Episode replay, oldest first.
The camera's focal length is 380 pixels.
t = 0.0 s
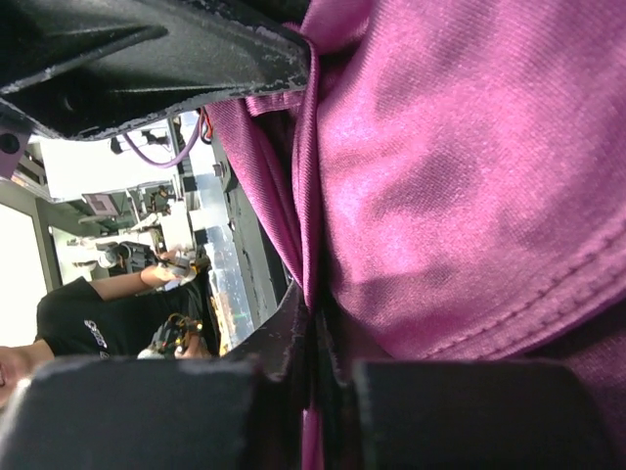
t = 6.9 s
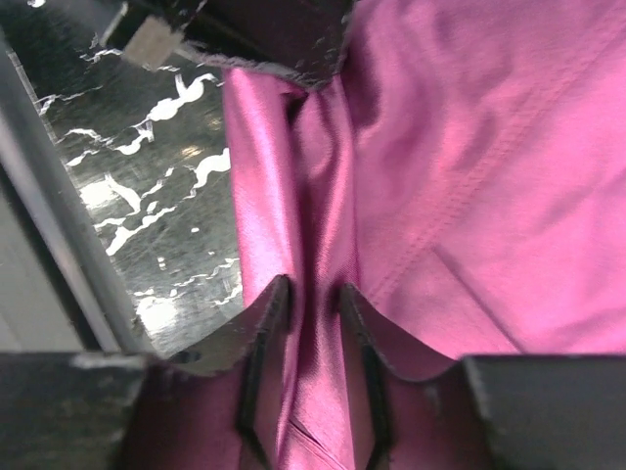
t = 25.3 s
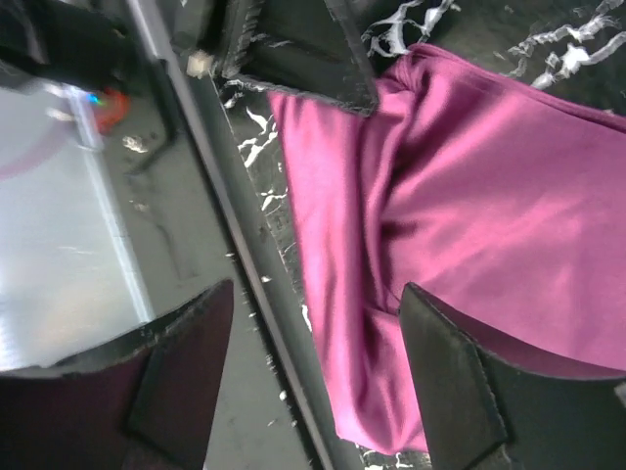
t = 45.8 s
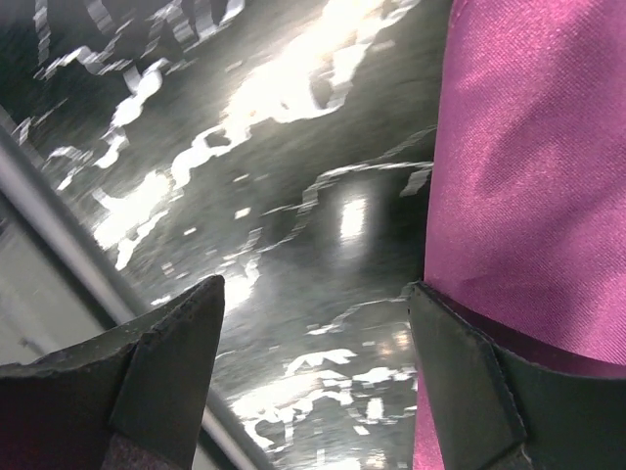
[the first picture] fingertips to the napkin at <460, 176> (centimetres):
8.6
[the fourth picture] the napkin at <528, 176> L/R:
right
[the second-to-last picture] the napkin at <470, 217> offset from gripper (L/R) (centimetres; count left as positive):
-8.3
